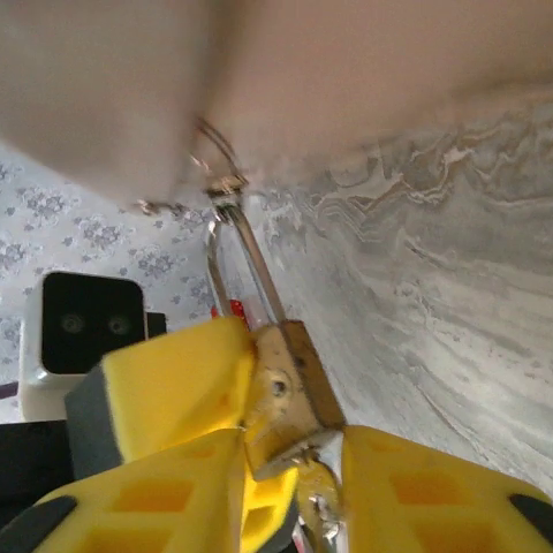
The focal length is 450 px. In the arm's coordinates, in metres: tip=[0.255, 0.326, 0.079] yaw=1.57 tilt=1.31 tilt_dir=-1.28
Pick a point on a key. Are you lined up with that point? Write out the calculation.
Key: at (316, 507)
Spot straight below the gripper: (292, 447)
Gap right in the picture ≈ 0.008 m
Gap up in the picture ≈ -0.012 m
Picture right, in the arm's axes = (cos(yaw), sin(yaw)) = (cos(1.57), sin(1.57)) = (0.001, 1.000)
Picture up, in the arm's axes = (-sin(yaw), cos(yaw)) = (-1.000, 0.001)
Move = gap right * picture right + gap up * picture up = 0.008 * (0.001, 1.000) + (-0.012) * (-1.000, 0.001) = (0.012, 0.008) m
Target = tip + move = (0.255, 0.326) + (0.012, 0.008) = (0.267, 0.334) m
Length of the move = sqrt(0.012^2 + 0.008^2) = 0.014 m
Lined up (within 0.02 m)? 0.014 < 0.02, so yes
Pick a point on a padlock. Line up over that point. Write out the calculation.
Padlock: at (292, 389)
Spot straight below the gripper: (292, 447)
Gap right in the picture ≈ -0.008 m
Gap up in the picture ≈ 0.008 m
Picture right, in the arm's axes = (cos(yaw), sin(yaw)) = (cos(1.57), sin(1.57)) = (0.001, 1.000)
Picture up, in the arm's axes = (-sin(yaw), cos(yaw)) = (-1.000, 0.001)
Move = gap right * picture right + gap up * picture up = -0.008 * (0.001, 1.000) + 0.008 * (-1.000, 0.001) = (-0.008, -0.008) m
Target = tip + move = (0.255, 0.326) + (-0.008, -0.008) = (0.247, 0.318) m
Length of the move = sqrt((-0.008)^2 + (-0.008)^2) = 0.011 m
Lined up before the move (within 0.02 m)? 0.011 < 0.02, so yes
